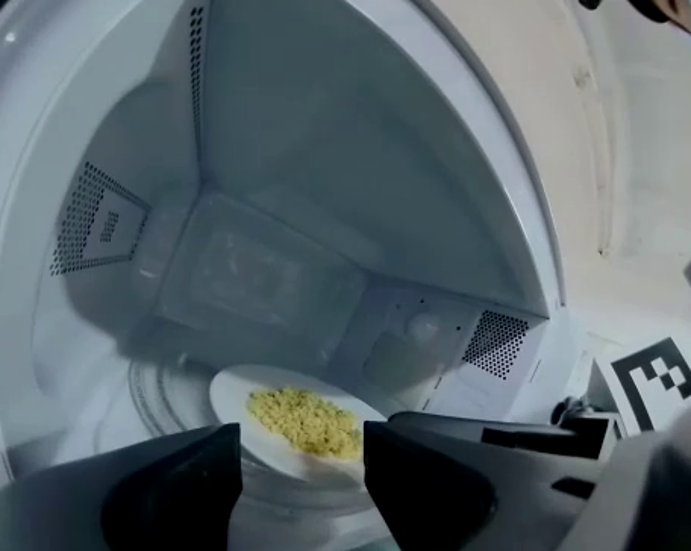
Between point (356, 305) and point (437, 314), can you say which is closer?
point (437, 314)

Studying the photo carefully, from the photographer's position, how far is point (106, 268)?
4.56 inches

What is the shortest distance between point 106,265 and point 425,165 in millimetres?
212

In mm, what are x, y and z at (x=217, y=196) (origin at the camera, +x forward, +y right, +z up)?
(256, -155, 104)

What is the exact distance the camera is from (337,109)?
8.9cm

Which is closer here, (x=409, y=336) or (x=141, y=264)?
(x=141, y=264)

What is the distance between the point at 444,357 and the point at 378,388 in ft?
0.320

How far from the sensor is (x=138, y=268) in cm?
17.8

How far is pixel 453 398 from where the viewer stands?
0.668 feet

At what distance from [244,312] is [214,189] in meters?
0.170

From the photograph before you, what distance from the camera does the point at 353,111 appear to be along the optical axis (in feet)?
0.284

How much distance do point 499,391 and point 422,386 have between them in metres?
0.083

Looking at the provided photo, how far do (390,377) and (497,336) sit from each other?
0.441 ft

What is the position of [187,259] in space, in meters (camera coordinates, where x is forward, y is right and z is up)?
(0.250, -0.198, 0.026)

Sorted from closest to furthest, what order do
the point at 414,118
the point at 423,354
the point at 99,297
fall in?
the point at 414,118
the point at 99,297
the point at 423,354

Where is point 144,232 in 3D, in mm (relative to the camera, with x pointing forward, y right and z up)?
(173, -191, 50)

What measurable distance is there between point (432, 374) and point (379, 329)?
0.108 m

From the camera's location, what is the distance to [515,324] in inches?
7.65

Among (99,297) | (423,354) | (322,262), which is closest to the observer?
(99,297)

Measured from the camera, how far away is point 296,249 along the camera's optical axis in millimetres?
330

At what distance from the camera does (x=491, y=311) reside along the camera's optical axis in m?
0.219

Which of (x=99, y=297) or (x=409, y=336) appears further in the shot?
(x=409, y=336)

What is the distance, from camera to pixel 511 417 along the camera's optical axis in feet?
0.535
